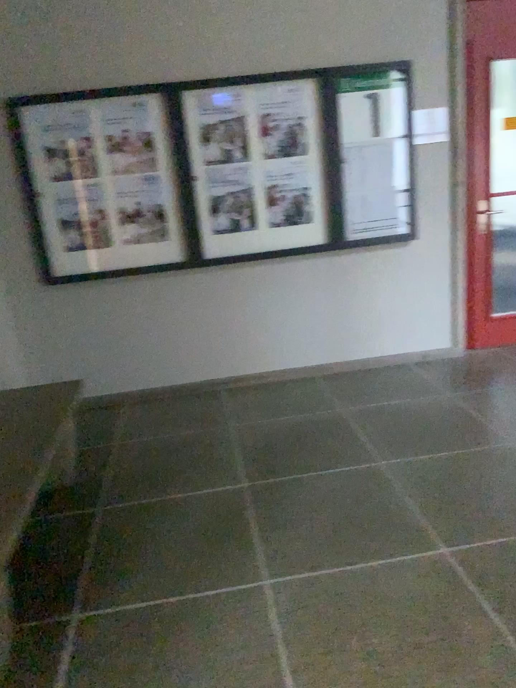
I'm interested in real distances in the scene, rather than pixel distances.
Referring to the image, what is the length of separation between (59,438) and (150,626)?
1322 millimetres

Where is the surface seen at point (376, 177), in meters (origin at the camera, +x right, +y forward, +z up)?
(0.80, 3.85, 1.07)

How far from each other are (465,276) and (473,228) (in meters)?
0.35

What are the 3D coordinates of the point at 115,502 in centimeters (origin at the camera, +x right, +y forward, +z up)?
(-66, 267, -78)

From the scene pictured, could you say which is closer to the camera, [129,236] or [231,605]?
[231,605]

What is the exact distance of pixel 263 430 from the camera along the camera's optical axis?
327 cm

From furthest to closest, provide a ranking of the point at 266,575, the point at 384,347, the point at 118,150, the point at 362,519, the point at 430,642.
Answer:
the point at 384,347 → the point at 118,150 → the point at 362,519 → the point at 266,575 → the point at 430,642

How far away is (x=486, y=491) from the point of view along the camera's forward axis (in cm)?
246

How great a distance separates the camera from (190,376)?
4004 millimetres

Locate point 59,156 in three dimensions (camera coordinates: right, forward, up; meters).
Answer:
(-1.21, 3.51, 1.11)

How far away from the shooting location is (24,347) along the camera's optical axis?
148 inches

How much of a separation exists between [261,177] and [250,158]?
14cm

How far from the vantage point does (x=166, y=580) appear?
2.11 meters

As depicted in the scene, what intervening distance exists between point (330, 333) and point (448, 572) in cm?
225

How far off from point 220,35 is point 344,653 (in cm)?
333

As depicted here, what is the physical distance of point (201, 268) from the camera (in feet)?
12.6

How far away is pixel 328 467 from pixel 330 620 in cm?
99

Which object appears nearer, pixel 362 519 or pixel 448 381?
pixel 362 519

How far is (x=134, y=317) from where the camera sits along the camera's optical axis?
151 inches

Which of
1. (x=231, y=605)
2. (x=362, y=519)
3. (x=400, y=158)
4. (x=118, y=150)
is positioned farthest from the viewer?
(x=400, y=158)

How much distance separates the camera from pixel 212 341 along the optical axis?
3.97 meters

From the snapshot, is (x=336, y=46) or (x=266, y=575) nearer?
(x=266, y=575)

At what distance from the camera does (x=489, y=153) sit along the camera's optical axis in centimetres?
397
